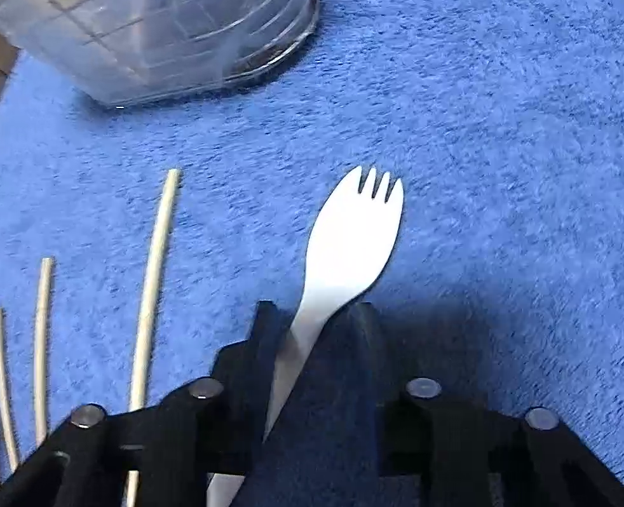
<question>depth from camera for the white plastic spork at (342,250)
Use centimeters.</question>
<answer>13.0</answer>
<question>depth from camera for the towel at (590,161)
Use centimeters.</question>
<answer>11.6</answer>
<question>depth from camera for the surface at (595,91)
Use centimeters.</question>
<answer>11.9</answer>
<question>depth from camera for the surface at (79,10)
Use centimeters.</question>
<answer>11.3</answer>
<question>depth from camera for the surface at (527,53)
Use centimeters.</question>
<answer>13.0</answer>
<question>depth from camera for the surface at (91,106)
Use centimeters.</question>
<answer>20.1</answer>
